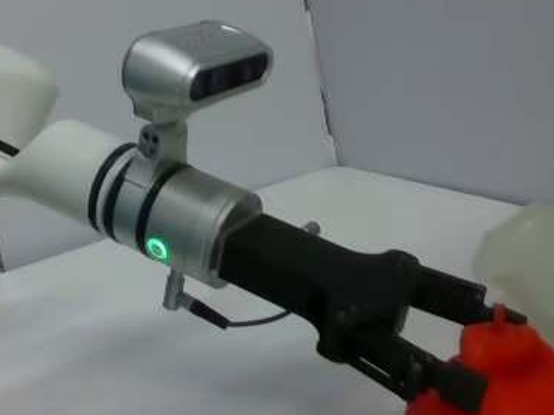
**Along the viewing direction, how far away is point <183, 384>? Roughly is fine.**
61 centimetres

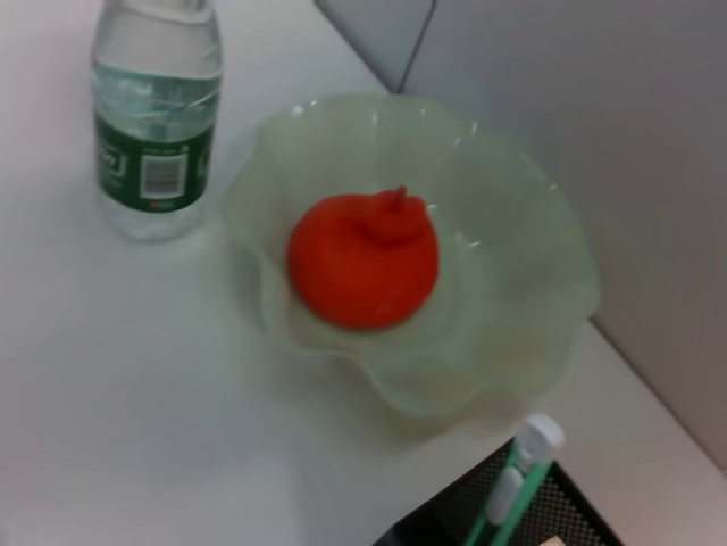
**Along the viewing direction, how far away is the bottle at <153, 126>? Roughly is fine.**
33 centimetres

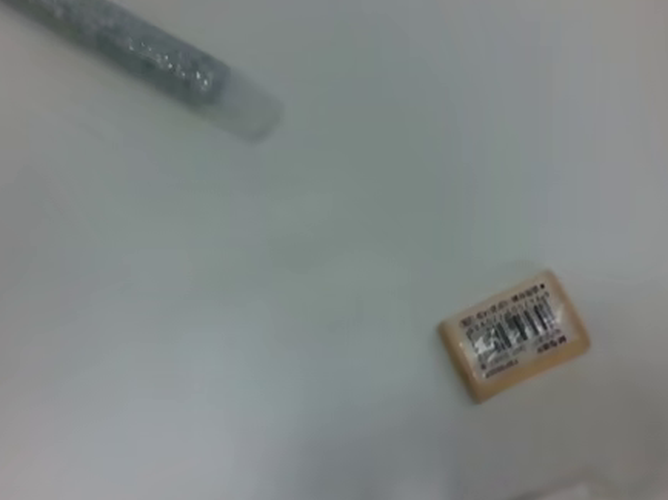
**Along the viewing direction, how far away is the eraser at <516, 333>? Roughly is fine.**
23 centimetres

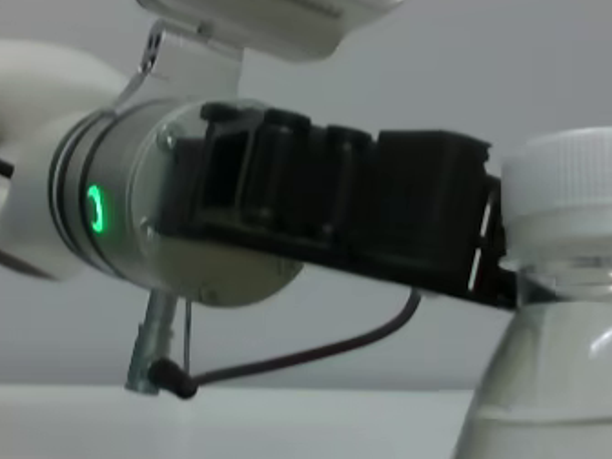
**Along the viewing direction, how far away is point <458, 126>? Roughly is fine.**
76 centimetres

